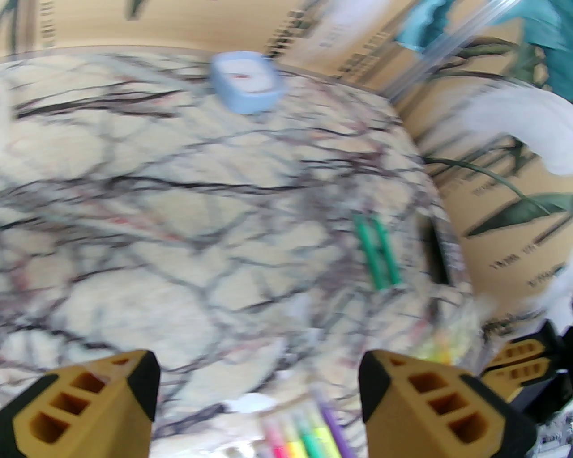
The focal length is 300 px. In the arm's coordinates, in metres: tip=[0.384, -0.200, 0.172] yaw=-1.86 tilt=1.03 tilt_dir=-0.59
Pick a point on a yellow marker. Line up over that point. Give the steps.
Yellow marker: pixel (321, 430)
Spot straight below the gripper: (157, 358)
Offset right in the picture ~ 0.163 m
Offset up in the picture ~ -0.082 m
Picture right, in the arm's axes = (cos(yaw), sin(yaw)) = (cos(-1.86), sin(-1.86)) = (-0.285, -0.958)
Picture up, in the arm's axes = (-sin(yaw), cos(yaw)) = (0.958, -0.285)
Move = offset right * picture right + offset up * picture up = 0.163 * (-0.285, -0.958) + (-0.082) * (0.958, -0.285) = (-0.125, -0.133) m
Target = tip + move = (0.384, -0.200) + (-0.125, -0.133) = (0.259, -0.333) m
Distance to move = sqrt((-0.125)**2 + (-0.133)**2) = 0.183 m
Lined up before moving (within 0.02 m)? 0.183 >= 0.02, so no
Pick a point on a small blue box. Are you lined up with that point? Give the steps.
Small blue box: pixel (245, 80)
Spot straight below the gripper: (157, 358)
Offset right in the picture ~ 0.057 m
Offset up in the picture ~ 0.326 m
Picture right, in the arm's axes = (cos(yaw), sin(yaw)) = (cos(-1.86), sin(-1.86)) = (-0.285, -0.958)
Picture up, in the arm's axes = (-sin(yaw), cos(yaw)) = (0.958, -0.285)
Move = offset right * picture right + offset up * picture up = 0.057 * (-0.285, -0.958) + 0.326 * (0.958, -0.285) = (0.296, -0.148) m
Target = tip + move = (0.384, -0.200) + (0.296, -0.148) = (0.680, -0.348) m
Distance to move = sqrt(0.296**2 + (-0.148)**2) = 0.331 m
Lined up (within 0.02 m)? 0.331 >= 0.02, so no
